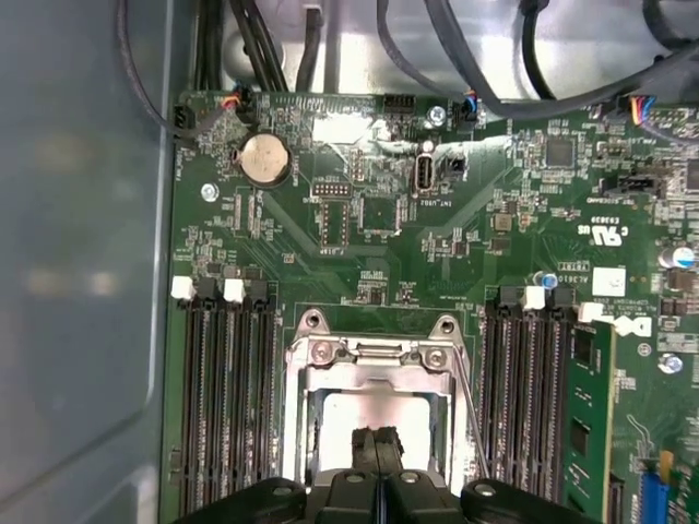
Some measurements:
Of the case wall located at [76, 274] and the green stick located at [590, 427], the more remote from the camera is the green stick.
